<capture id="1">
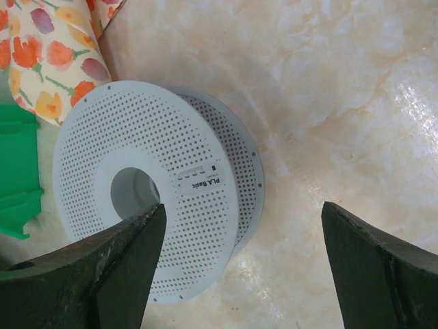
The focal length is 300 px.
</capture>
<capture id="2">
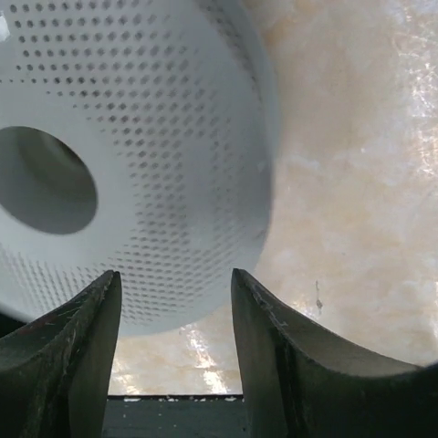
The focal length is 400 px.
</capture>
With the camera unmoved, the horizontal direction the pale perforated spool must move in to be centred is right.
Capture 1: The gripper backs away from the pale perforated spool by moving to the right.
